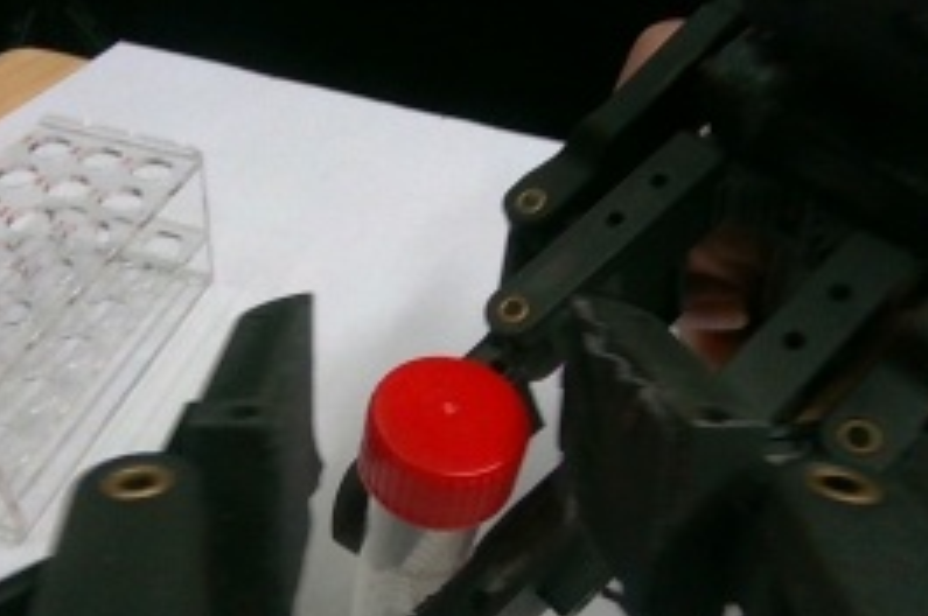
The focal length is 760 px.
What distance separates the red cap from the camera? I need it in inches. Number only.
4
